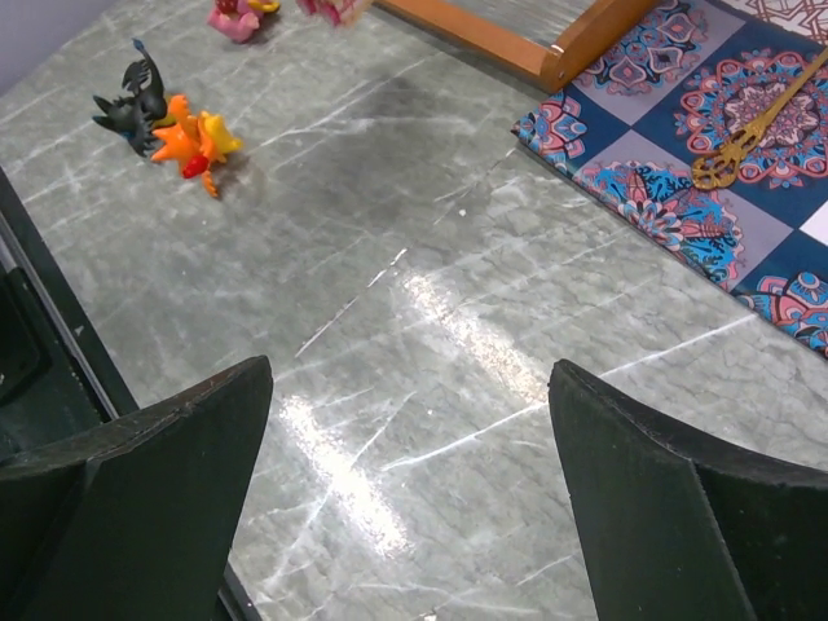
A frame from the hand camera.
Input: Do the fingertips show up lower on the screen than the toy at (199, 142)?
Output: yes
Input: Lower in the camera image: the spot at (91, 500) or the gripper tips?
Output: the spot at (91, 500)
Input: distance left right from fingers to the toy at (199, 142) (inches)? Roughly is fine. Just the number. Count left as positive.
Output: +7
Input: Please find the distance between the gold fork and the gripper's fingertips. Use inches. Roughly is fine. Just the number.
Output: 10
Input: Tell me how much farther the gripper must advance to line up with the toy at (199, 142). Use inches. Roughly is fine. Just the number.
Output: 11
